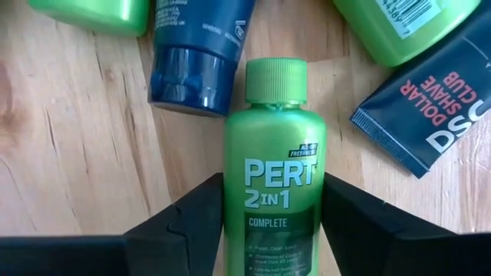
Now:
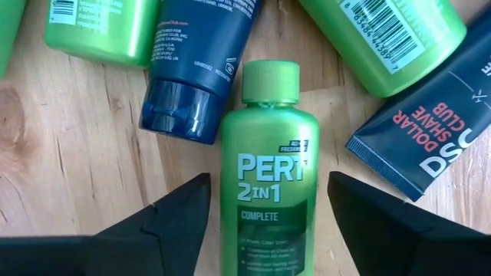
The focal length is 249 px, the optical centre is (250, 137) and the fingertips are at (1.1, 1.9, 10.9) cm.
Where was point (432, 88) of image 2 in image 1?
[444, 56]
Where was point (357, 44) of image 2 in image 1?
[366, 7]
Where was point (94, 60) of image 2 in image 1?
[84, 25]
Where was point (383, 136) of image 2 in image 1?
[389, 109]
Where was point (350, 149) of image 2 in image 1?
[354, 123]
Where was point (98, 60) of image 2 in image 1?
[88, 26]
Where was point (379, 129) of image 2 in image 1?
[385, 101]
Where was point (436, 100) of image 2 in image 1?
[447, 69]
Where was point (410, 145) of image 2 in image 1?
[418, 118]
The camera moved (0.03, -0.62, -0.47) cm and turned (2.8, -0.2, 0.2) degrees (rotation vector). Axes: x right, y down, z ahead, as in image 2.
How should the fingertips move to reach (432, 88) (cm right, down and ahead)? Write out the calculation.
Same point in image 1: (444, 56)
Lens distortion: small
Without the rotation = (444, 56) rotated by (-2.8, 0.2, -0.2) degrees = (442, 68)
Parallax in y = 68 − 88 = -20 px
Pixels from centre = 68 − 137 = -69 px
Depth = (focal length × move down − pixels from centre × move ahead) ÷ parallax = (249 × (-0.62) − (-69) × (-0.47)) ÷ (-20) = (-154.38 − 32.43) ÷ (-20) = -186.81 ÷ (-20) = 9.3 cm
Right of the camera = (x − centre x) × depth ÷ focal length = (432 − 250) × 9.3 ÷ 249 = 6.8 cm
Down from the camera = (y − centre y) × depth ÷ focal length = (88 − 137) × 9.3 ÷ 249 = -1.8 cm
From the fingertips = (right, down, depth) − fingertips = (6.8, -1.8, 9.3) − (1.1, 1.9, 10.9) = (5.7, -3.7, -1.6) cm
Would closing now pinch that exact spot? no
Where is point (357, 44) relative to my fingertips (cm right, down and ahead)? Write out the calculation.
Same point in image 1: (366, 7)
Lens distortion: small
Without the rotation = (366, 7) rotated by (-2.8, 0.2, -0.2) degrees = (364, 22)
Parallax in y = 22 − 44 = -22 px
Pixels from centre = 22 − 137 = -115 px
Depth = (focal length × move down − pixels from centre × move ahead) ÷ parallax = (249 × (-0.62) − (-115) × (-0.47)) ÷ (-22) = (-154.38 − 54.05) ÷ (-22) = -208.43 ÷ (-22) = 9.5 cm
Right of the camera = (x − centre x) × depth ÷ focal length = (357 − 250) × 9.5 ÷ 249 = 4.1 cm
Down from the camera = (y − centre y) × depth ÷ focal length = (44 − 137) × 9.5 ÷ 249 = -3.5 cm
From the fingertips = (right, down, depth) − fingertips = (4.1, -3.5, 9.5) − (1.1, 1.9, 10.9) = (3.0, -5.4, -1.4) cm
Would closing now pinch that exact spot? no
